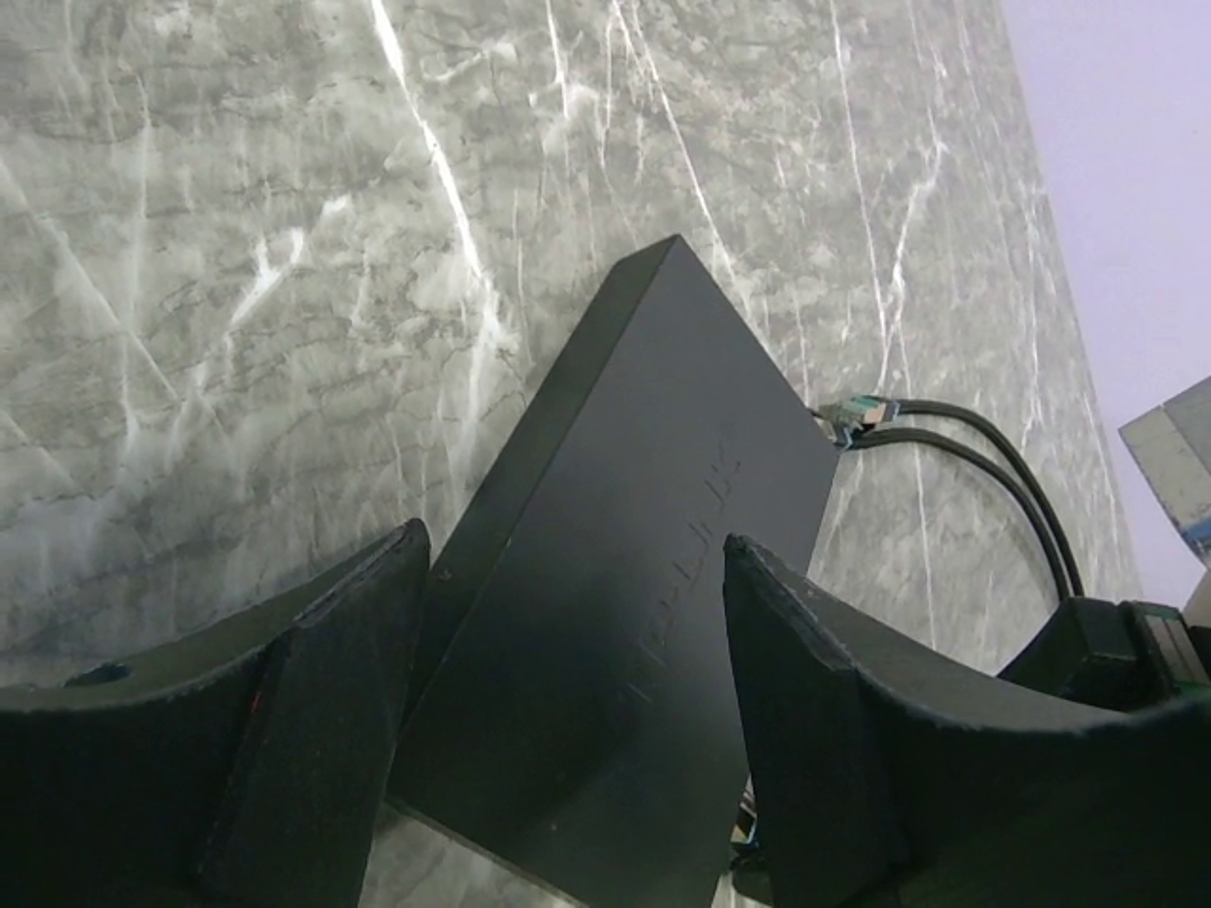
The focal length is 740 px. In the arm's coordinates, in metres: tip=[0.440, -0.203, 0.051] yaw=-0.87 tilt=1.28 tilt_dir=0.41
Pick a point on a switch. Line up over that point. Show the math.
Switch: at (634, 490)
Spot straight below the gripper: (539, 552)
Error right in the image ≈ 0.028 m
Error up in the image ≈ 0.017 m
Image right, in the arm's axes = (cos(yaw), sin(yaw)) = (cos(-0.87), sin(-0.87)) = (0.645, -0.764)
Image up, in the arm's axes = (-sin(yaw), cos(yaw)) = (0.764, 0.645)
Move = error right × image right + error up × image up = 0.028 × (0.645, -0.764) + 0.017 × (0.764, 0.645) = (0.031, -0.010) m
Goal = tip + move = (0.440, -0.203) + (0.031, -0.010) = (0.471, -0.213) m
Length of the move = √(0.031² + (-0.010)²) = 0.033 m
Lined up before the move (within 0.02 m)? 0.033 ≥ 0.02, so no
